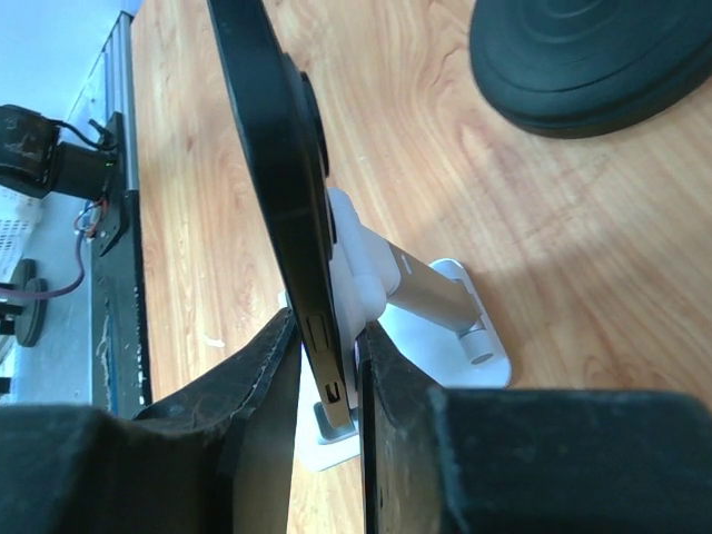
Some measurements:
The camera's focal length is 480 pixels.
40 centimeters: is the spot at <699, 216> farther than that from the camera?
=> No.
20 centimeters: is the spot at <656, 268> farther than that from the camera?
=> No.
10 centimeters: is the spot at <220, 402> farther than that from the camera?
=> No.
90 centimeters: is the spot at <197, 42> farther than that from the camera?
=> No.
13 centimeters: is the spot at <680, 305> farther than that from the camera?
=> Yes.
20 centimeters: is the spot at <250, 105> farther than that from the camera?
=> No.
